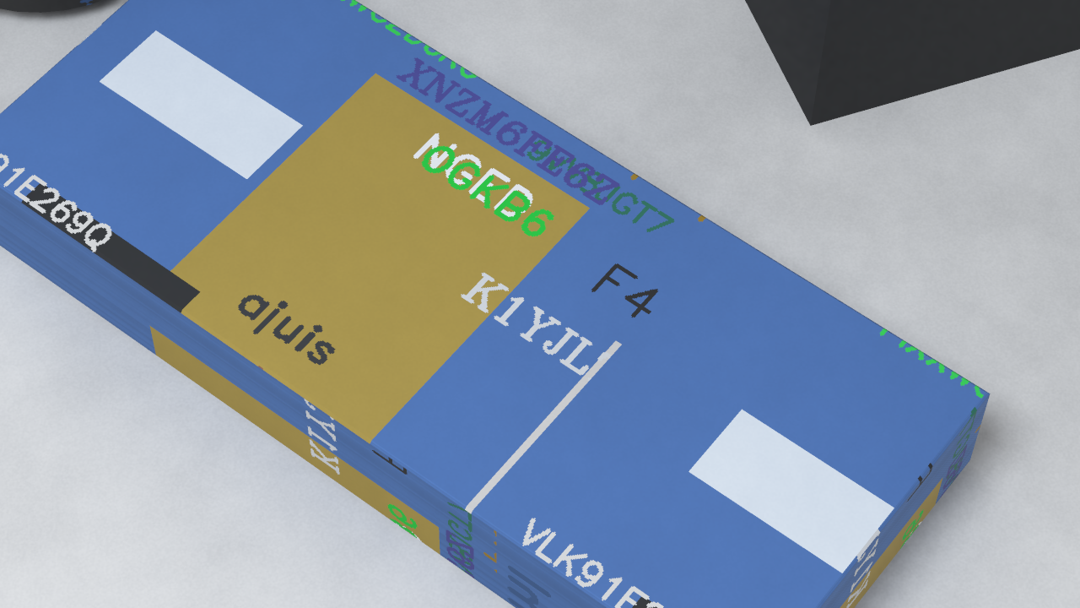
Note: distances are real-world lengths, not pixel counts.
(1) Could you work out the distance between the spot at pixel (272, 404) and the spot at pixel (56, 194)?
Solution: 80 millimeters.
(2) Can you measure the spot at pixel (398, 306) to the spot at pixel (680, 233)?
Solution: 75 millimeters.
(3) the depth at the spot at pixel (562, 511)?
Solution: 611 millimeters.
